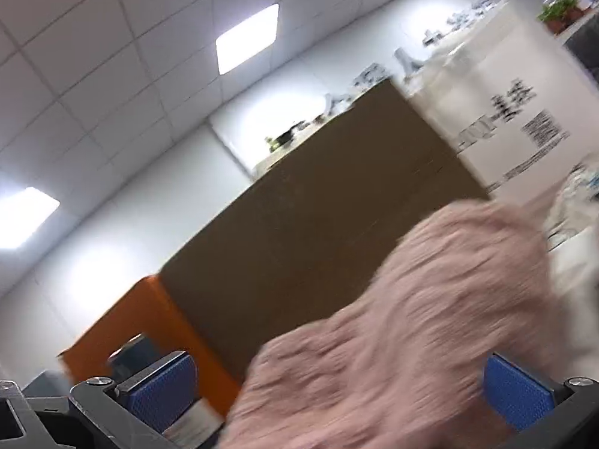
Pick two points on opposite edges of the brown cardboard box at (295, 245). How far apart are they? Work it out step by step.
Real size ≈ 40.1 cm
Edges: (194, 326), (437, 135)
Size in pixels = sqrt((437 - 194)^2 + (326 - 135)^2) = 309 px
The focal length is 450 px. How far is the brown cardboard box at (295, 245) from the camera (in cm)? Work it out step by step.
Depth = focal length * real size / size in pixels = 450 * 40.1 / 309 = 58.4 cm
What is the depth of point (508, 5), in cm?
51.7
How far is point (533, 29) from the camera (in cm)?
52.1
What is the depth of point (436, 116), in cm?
62.7
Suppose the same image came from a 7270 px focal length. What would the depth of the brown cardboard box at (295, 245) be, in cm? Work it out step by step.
Depth = focal length * real size / size in pixels = 7270 * 40.1 / 309 = 943.5 cm
